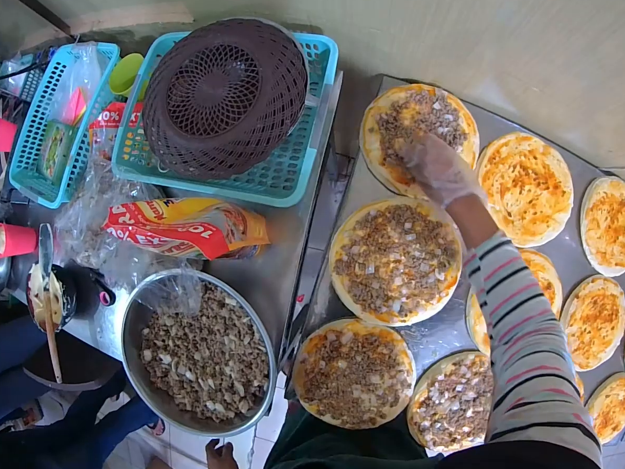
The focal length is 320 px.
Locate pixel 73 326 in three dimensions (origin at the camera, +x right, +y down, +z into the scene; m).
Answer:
(-0.484, 0.172, 0.493)

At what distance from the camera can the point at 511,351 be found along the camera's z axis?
0.292 m

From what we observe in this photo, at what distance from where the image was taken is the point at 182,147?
360 millimetres

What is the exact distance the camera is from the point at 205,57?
342mm

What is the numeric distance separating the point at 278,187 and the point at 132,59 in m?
0.356

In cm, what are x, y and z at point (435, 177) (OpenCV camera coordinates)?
(16.0, -7.7, 39.7)

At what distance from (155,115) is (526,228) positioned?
0.590 metres

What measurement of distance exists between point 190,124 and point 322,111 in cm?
16.2

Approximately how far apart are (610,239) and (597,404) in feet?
1.200

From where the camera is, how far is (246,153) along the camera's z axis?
0.359 metres

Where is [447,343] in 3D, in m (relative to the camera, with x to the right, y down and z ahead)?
(0.227, 0.186, 0.492)

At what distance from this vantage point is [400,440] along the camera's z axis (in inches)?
18.29

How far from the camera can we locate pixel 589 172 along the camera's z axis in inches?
17.92

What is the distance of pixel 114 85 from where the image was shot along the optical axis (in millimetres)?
452

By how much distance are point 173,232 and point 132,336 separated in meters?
0.324

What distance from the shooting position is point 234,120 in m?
0.348

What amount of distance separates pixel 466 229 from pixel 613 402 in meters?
0.605

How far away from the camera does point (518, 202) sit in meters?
0.461
